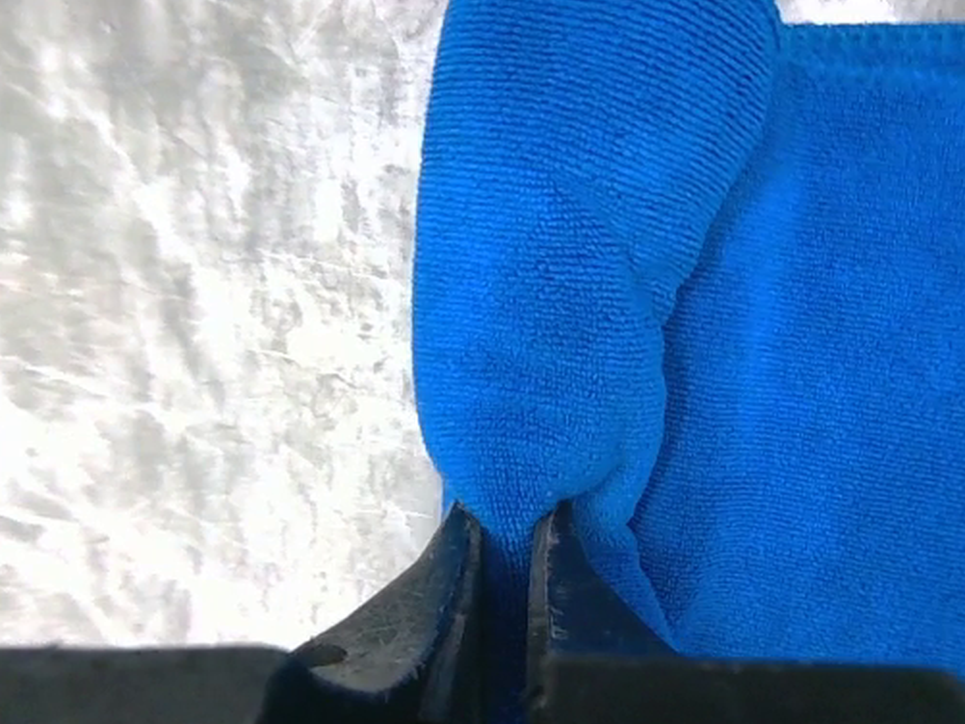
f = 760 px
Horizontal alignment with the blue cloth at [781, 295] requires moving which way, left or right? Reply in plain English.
Going by the photo, right.

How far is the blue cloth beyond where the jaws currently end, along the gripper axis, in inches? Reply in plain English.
Approx. 1.3 inches.

